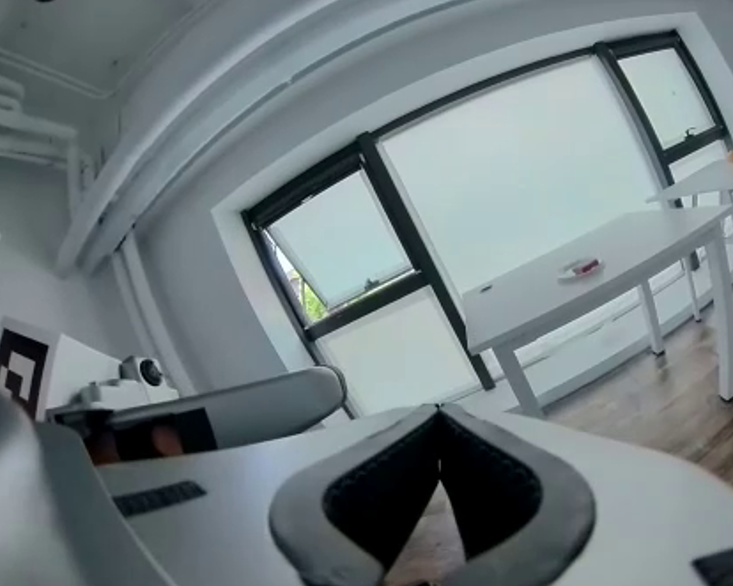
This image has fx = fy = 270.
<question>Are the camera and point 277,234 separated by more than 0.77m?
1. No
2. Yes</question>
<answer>2</answer>
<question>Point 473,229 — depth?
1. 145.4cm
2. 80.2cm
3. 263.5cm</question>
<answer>1</answer>
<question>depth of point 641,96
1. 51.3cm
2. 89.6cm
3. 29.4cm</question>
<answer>2</answer>
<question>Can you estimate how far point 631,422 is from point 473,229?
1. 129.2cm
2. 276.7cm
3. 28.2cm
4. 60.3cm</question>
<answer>1</answer>
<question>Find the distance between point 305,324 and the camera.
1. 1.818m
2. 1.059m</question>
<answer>1</answer>
